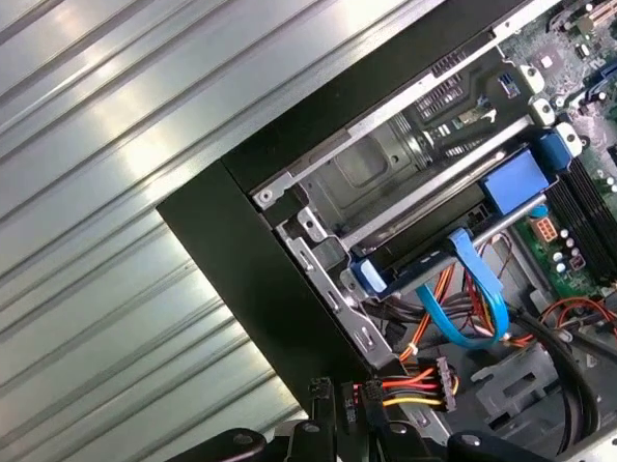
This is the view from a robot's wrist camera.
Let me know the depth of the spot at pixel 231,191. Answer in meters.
0.179 meters

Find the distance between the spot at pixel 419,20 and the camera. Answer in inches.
6.8 inches

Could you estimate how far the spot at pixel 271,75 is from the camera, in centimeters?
34.8 centimeters

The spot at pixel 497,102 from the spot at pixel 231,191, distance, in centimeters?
15.1 centimeters

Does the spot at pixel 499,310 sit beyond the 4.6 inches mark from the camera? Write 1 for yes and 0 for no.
1

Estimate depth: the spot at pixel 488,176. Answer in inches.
7.7 inches

